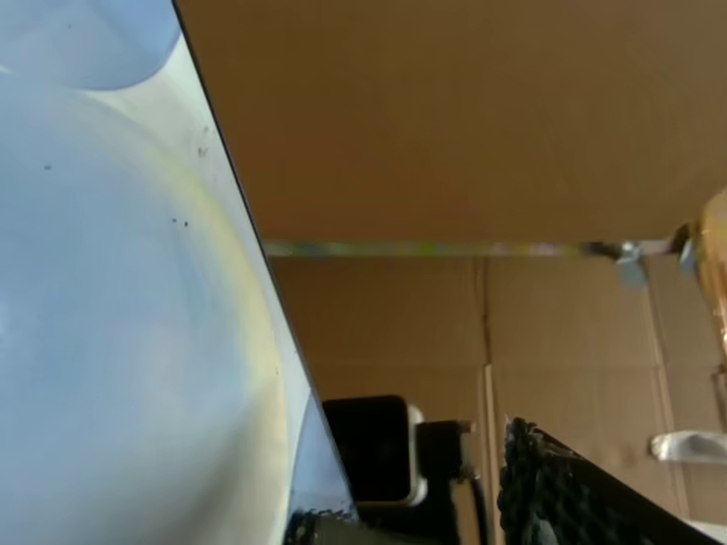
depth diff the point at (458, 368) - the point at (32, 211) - 0.863 m
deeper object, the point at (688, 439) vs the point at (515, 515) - The point at (688, 439)
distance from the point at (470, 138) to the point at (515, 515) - 0.579 m
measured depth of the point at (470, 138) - 0.625 m
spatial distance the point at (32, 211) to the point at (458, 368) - 0.906 m
